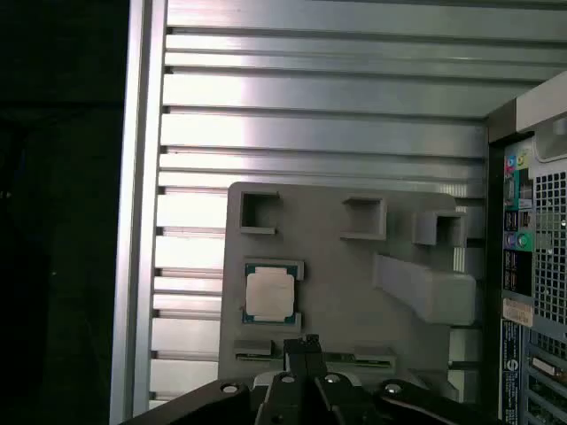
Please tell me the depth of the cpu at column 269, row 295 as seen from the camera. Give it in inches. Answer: 12.5 in.
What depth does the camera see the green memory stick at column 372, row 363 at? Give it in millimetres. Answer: 312 mm.
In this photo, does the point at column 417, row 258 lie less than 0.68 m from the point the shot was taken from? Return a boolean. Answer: True
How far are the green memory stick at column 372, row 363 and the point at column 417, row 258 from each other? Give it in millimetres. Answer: 106 mm.
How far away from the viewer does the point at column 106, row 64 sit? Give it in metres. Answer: 1.175 m.
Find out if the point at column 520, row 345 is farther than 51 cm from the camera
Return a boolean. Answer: False
